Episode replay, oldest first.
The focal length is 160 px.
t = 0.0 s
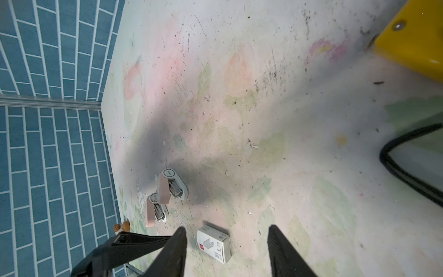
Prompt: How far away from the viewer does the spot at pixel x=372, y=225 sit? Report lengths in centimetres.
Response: 11.5cm.

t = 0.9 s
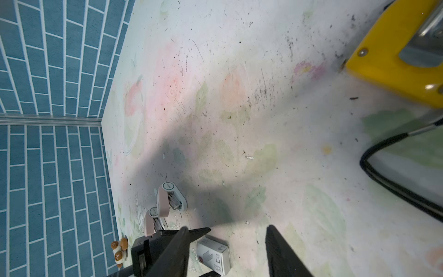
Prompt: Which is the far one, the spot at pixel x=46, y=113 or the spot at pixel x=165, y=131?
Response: The spot at pixel x=46, y=113.

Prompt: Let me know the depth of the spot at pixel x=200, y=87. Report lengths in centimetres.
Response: 24.9cm.

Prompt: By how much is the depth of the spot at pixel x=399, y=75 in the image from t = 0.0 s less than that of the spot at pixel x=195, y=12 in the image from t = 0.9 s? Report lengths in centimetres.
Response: 14.7cm.

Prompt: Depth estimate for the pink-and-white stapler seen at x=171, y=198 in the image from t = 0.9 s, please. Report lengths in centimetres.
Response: 29.3cm.

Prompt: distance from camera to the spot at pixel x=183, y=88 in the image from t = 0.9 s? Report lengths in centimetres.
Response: 27.9cm.

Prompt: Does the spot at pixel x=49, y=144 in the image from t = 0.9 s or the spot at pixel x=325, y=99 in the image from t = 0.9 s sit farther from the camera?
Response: The spot at pixel x=49, y=144 in the image from t = 0.9 s.

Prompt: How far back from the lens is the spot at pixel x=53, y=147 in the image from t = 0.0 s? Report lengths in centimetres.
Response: 66.9cm.

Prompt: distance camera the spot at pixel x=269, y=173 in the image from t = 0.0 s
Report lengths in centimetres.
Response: 17.1cm.

